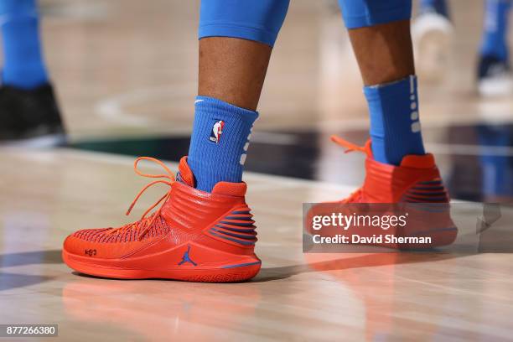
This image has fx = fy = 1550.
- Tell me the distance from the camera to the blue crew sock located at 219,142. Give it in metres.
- ~2.46 m
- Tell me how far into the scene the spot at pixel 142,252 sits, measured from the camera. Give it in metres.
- ~2.46 m
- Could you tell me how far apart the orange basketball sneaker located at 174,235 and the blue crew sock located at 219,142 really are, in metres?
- ~0.17 m
